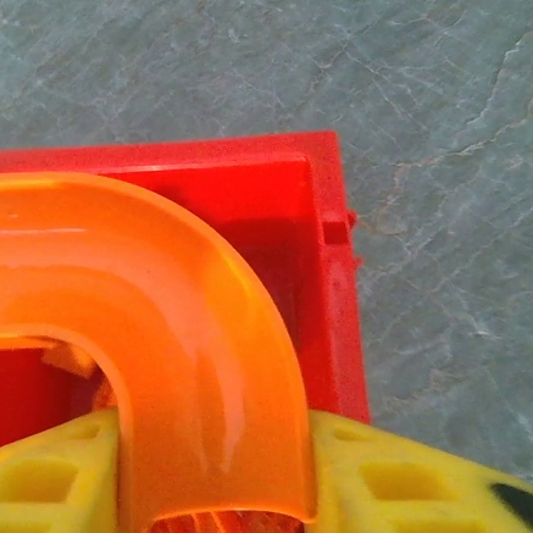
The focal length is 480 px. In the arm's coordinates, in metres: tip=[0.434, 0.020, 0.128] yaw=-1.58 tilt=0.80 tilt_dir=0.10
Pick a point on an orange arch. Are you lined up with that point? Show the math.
Orange arch: at (142, 320)
Going straight down, the gripper lands at: (221, 433)
Gap right in the picture ≈ -0.014 m
Gap up in the picture ≈ 0.020 m
Picture right, in the arm's axes = (cos(yaw), sin(yaw)) = (cos(-1.58), sin(-1.58)) = (-0.009, -1.000)
Picture up, in the arm's axes = (-sin(yaw), cos(yaw)) = (1.000, -0.009)
Move = gap right * picture right + gap up * picture up = -0.014 * (-0.009, -1.000) + 0.020 * (1.000, -0.009) = (0.020, 0.014) m
Target = tip + move = (0.434, 0.020) + (0.020, 0.014) = (0.454, 0.034) m
Length of the move = sqrt(0.020^2 + 0.014^2) = 0.024 m
Lined up (within 0.02 m)? 0.024 >= 0.02, so no
